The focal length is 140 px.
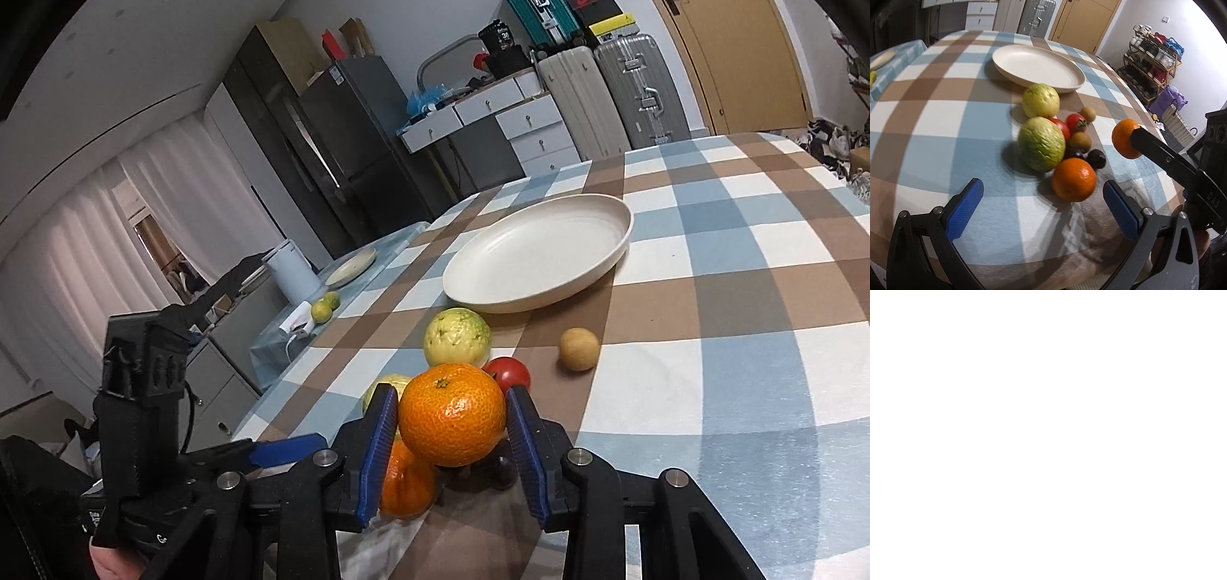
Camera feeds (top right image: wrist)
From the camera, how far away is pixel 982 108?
8.59 inches

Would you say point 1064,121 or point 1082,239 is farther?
point 1064,121

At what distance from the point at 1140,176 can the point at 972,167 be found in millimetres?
304

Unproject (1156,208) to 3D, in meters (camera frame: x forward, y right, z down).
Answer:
(0.218, 0.227, 0.137)

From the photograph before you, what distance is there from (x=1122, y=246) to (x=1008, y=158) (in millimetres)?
216

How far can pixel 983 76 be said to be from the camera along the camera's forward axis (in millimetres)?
270

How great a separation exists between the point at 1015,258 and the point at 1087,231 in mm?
96

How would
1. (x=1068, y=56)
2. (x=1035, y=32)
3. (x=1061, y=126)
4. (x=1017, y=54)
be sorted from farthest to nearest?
(x=1035, y=32) → (x=1068, y=56) → (x=1017, y=54) → (x=1061, y=126)

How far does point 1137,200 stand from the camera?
0.217 m

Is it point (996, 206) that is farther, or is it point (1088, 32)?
point (1088, 32)

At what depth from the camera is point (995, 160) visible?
6.96 inches

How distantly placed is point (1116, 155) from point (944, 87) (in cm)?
36.9

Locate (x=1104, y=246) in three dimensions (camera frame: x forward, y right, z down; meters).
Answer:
(0.152, 0.079, 0.141)

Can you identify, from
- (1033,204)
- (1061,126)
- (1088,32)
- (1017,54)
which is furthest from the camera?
(1088,32)

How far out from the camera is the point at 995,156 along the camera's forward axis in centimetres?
18.0

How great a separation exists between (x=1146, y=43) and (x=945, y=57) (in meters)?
2.318

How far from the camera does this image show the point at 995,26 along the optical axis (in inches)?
53.65

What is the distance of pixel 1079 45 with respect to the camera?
2.674 meters

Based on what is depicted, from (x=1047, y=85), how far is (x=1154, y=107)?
74.49 inches

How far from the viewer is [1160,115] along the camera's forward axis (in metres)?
1.335

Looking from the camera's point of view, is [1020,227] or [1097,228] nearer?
[1020,227]

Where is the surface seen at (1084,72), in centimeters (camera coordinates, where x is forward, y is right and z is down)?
(46.3, 13.0, -25.9)

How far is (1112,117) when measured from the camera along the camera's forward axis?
34.1 cm
